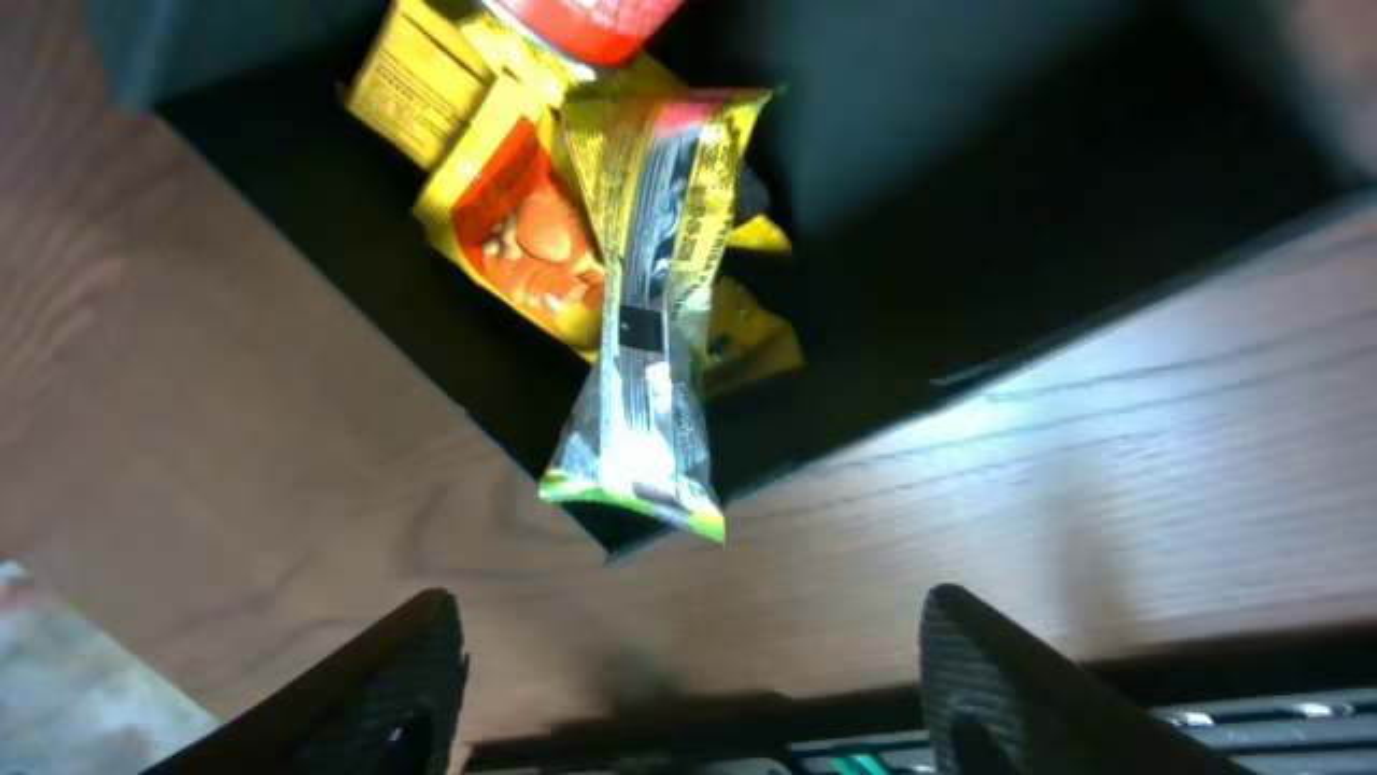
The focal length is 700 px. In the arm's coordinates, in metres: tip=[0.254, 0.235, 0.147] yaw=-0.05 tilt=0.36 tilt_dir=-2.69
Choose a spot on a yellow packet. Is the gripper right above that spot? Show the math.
Yellow packet: pixel (422, 78)
Going straight down, the gripper lands at: (843, 229)
Gap right in the picture ~ -0.122 m
Gap up in the picture ~ 0.041 m
Picture right, in the arm's axes = (cos(yaw), sin(yaw)) = (cos(-0.05), sin(-0.05)) = (0.999, -0.050)
Picture up, in the arm's axes = (-sin(yaw), cos(yaw)) = (0.050, 0.999)
Move = gap right * picture right + gap up * picture up = -0.122 * (0.999, -0.050) + 0.041 * (0.050, 0.999) = (-0.120, 0.047) m
New position = tip + move = (0.254, 0.235) + (-0.120, 0.047) = (0.134, 0.282) m
Distance to move = sqrt((-0.120)**2 + 0.047**2) = 0.129 m
Lined up (within 0.02 m)? 0.129 >= 0.02, so no
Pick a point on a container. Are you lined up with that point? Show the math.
Container: pixel (1029, 160)
Going straight down, the gripper lands at: (843, 229)
Gap right in the picture ~ 0.048 m
Gap up in the picture ~ 0.026 m
Picture right, in the arm's axes = (cos(yaw), sin(yaw)) = (cos(-0.05), sin(-0.05)) = (0.999, -0.050)
Picture up, in the arm's axes = (-sin(yaw), cos(yaw)) = (0.050, 0.999)
Move = gap right * picture right + gap up * picture up = 0.048 * (0.999, -0.050) + 0.026 * (0.050, 0.999) = (0.049, 0.024) m
New position = tip + move = (0.254, 0.235) + (0.049, 0.024) = (0.303, 0.259) m
Distance to move = sqrt(0.049**2 + 0.024**2) = 0.055 m
Lined up (within 0.02 m)? 0.055 >= 0.02, so no
